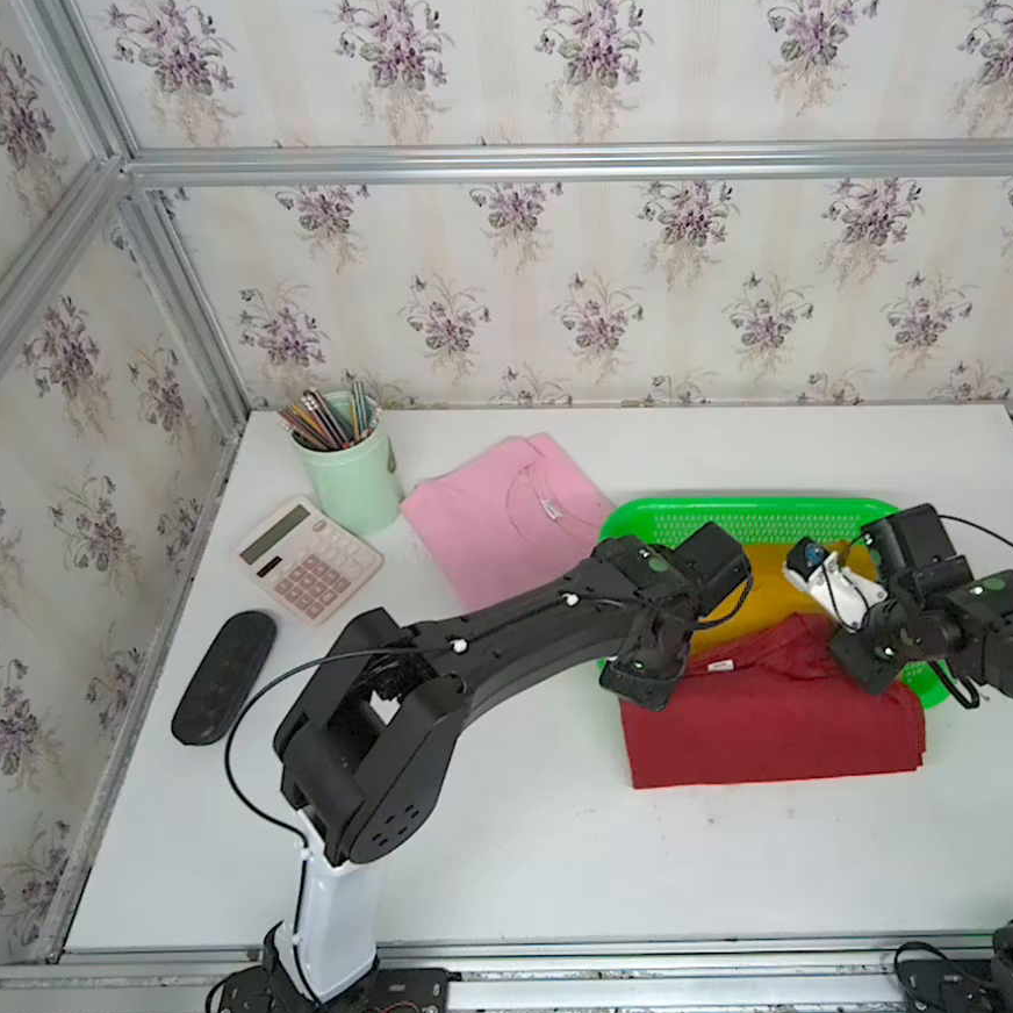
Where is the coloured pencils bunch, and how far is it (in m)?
(315, 423), 1.025 m
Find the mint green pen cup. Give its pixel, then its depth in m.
(357, 487), 1.046 m
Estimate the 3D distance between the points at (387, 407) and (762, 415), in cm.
55.3
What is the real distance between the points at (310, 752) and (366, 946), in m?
0.221
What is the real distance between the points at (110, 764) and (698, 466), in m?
0.783
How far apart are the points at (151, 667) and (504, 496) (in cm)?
47.0
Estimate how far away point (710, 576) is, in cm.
71.8
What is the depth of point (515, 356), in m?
1.209
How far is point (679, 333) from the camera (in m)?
1.189
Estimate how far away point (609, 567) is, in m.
0.638
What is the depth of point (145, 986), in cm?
77.7
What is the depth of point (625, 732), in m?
0.844
